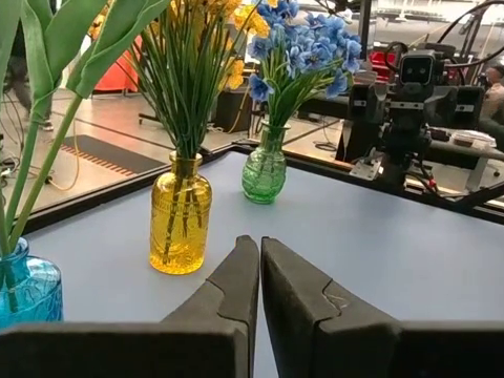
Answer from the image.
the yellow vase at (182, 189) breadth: 5.8cm
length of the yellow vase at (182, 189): 12.2cm
